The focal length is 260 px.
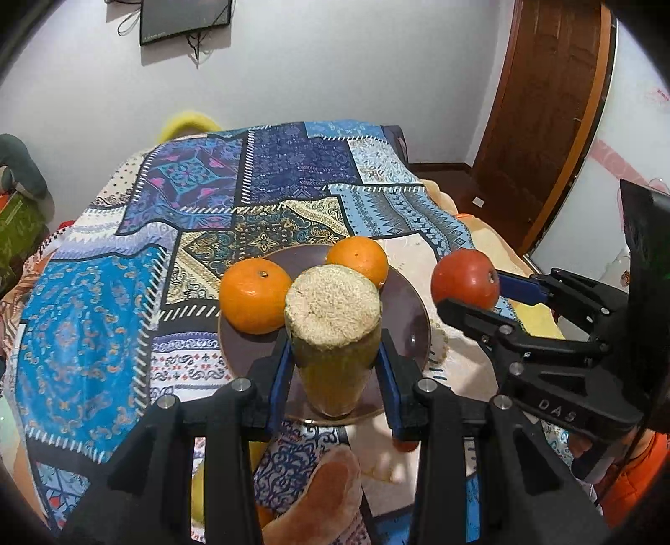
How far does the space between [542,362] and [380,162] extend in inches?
18.06

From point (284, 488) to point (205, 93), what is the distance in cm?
131.1

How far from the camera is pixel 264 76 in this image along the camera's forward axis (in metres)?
0.914

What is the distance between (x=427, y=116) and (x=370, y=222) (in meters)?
1.576

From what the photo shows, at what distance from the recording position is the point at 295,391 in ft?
0.612

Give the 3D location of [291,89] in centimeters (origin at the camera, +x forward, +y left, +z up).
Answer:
(102.0, 21.7, 87.7)

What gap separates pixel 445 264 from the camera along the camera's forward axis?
0.493 ft

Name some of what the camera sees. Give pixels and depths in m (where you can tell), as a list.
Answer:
- dark purple plate (403, 310): 0.251 m
- wooden door (548, 105)
- tomato (464, 275): 0.139 m

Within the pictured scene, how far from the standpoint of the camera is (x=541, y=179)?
129.8 cm

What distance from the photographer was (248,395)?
0.235 ft

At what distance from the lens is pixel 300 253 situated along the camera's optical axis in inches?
11.15

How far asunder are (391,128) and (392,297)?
1320 mm

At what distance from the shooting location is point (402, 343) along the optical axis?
22.7cm

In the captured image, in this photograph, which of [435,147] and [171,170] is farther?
[435,147]

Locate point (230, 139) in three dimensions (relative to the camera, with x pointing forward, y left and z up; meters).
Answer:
(0.466, 0.225, 0.278)

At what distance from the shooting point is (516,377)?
78mm

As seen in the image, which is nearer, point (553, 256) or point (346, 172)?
point (346, 172)

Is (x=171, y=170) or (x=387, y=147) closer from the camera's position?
(x=171, y=170)
